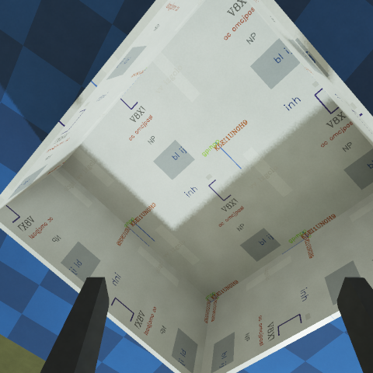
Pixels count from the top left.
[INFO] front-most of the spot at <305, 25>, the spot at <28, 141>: spot at <305, 25>
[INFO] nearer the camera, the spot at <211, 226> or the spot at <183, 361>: spot at <183, 361>
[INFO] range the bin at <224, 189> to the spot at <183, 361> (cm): 9
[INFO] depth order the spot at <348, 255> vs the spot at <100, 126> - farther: spot at <100, 126>
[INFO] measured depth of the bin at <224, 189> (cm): 20
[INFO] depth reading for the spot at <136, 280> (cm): 20
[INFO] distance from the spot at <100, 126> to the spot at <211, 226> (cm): 9
